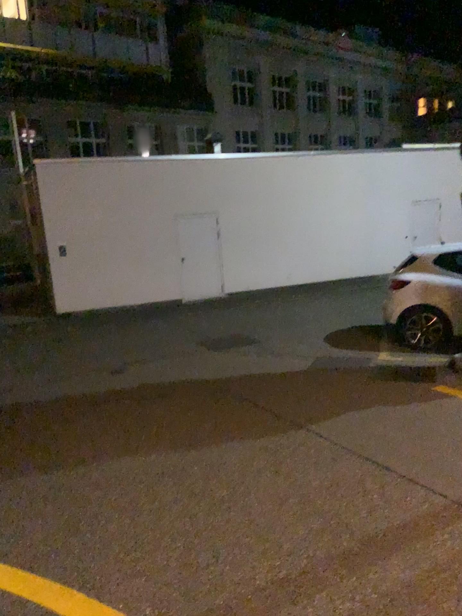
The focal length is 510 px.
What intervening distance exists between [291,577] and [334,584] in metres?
0.22

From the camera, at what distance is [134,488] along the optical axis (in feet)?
12.1

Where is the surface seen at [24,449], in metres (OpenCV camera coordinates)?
(-1.81, 1.31, 4.51)

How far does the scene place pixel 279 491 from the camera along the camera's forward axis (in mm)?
3488

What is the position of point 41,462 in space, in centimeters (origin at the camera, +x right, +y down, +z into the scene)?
(-156, 133, 424)

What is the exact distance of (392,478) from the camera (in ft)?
11.5

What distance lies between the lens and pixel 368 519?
3.07 metres

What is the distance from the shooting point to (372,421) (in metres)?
4.50

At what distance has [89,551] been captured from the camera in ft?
9.90

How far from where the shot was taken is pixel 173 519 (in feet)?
10.7

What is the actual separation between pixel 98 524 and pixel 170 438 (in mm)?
1341

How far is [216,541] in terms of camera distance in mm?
2996

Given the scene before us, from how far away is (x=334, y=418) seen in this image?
464 centimetres

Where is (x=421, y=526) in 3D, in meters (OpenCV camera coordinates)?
(1.10, 1.30, 2.96)
